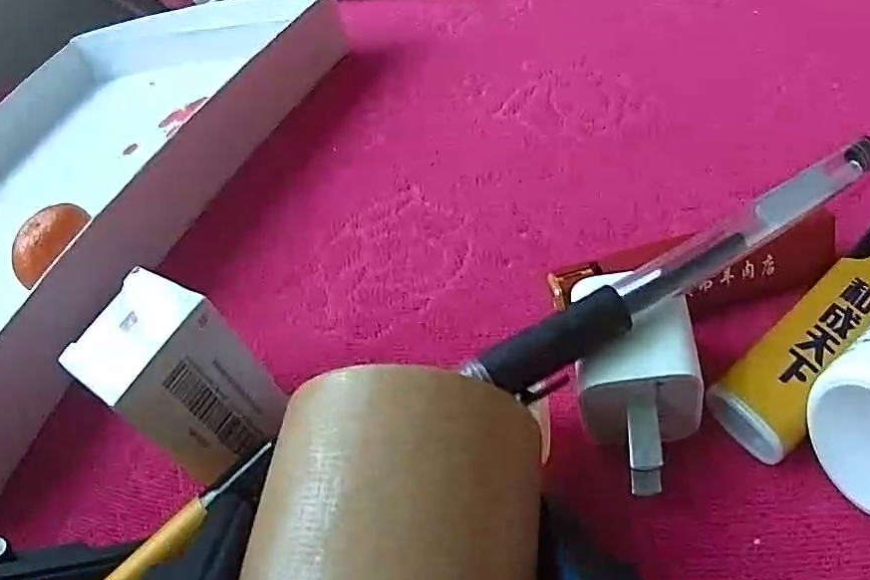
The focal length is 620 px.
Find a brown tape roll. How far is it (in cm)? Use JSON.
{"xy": [392, 551], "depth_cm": 8.6}
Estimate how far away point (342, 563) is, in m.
0.09
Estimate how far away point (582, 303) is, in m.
0.11
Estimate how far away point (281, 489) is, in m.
0.10
